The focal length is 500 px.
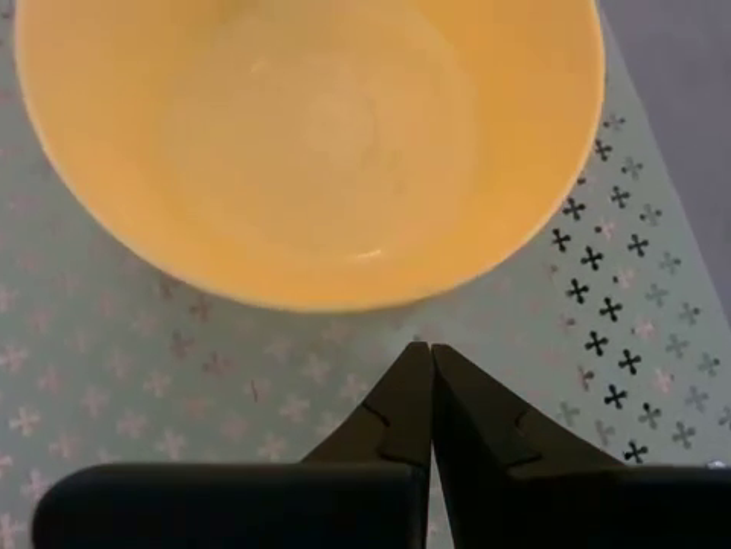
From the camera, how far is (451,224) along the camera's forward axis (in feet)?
0.445

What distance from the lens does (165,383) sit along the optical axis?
0.414 feet

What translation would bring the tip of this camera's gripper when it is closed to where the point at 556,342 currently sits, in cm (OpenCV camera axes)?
(3.9, 0.0, 2.9)

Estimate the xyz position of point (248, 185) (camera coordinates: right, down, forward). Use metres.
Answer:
(-0.032, -0.025, 0.138)

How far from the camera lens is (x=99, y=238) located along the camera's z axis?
0.132 m

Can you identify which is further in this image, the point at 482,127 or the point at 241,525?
the point at 482,127

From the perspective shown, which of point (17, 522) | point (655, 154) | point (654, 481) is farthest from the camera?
point (655, 154)

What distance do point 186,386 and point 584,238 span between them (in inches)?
4.65

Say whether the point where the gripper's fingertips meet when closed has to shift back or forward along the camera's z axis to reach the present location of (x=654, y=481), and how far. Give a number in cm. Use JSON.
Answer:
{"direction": "back", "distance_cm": 7.4}

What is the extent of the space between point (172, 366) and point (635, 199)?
141 mm

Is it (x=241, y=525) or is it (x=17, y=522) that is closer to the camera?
(x=241, y=525)

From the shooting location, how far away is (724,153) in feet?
1.155

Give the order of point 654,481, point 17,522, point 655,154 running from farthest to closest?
point 655,154 → point 17,522 → point 654,481

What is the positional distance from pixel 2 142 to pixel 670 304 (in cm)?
19.2

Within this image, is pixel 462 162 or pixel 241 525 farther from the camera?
pixel 462 162

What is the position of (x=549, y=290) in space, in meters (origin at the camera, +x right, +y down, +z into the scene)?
(0.053, 0.005, 0.140)

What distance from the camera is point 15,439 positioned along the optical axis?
12.1cm

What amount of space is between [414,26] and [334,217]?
0.208 feet

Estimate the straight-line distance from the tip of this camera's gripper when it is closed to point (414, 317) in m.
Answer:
0.028

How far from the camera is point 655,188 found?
0.149 m

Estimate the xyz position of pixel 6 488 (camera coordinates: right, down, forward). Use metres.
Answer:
(-0.084, 0.050, 0.118)

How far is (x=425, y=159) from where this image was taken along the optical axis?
0.467ft

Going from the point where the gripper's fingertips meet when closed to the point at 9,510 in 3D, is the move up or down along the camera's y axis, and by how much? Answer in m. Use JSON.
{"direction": "down", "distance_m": 0.036}

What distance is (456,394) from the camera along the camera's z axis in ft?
0.262

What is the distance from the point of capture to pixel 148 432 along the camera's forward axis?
0.405ft

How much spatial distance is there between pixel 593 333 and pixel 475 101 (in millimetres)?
74

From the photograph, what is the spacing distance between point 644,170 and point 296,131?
0.107m
